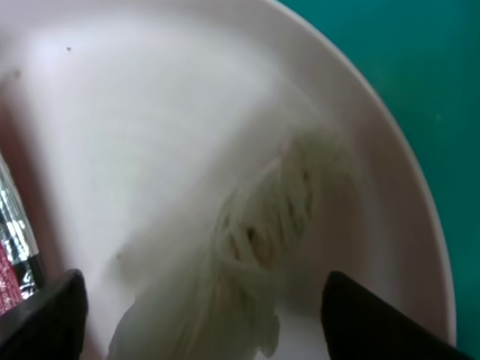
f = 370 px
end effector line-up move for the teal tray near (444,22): Right 66 millimetres, up 63 millimetres.
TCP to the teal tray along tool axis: 33 millimetres.
